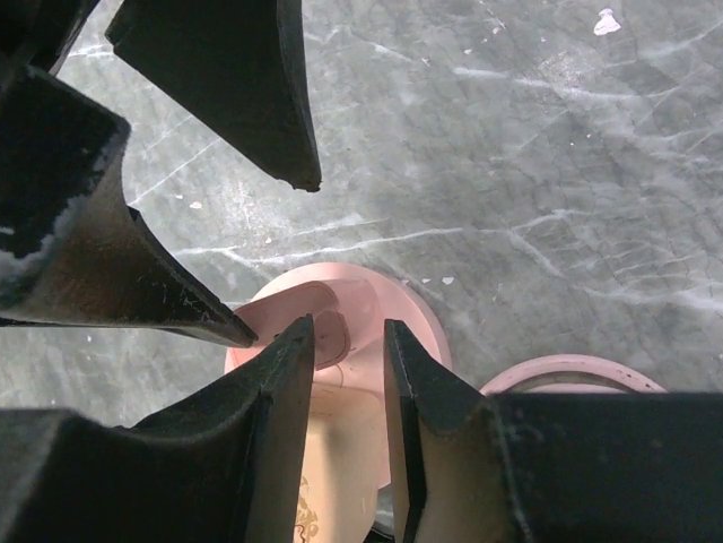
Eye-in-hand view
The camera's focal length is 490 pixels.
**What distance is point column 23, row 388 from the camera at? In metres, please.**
0.298 metres

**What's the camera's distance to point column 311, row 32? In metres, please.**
0.262 metres

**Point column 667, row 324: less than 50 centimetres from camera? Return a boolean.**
True

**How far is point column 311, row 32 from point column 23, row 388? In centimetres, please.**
27.0 centimetres

